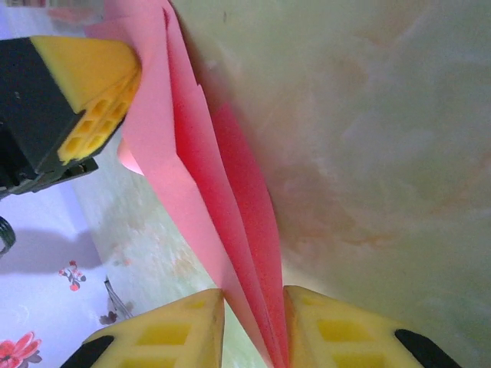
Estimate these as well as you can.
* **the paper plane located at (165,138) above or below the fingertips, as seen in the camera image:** above
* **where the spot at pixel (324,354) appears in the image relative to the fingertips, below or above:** below
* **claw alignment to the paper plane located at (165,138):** left by 3.3 centimetres; up by 4.0 centimetres
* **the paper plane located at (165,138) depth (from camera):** 11.3 centimetres
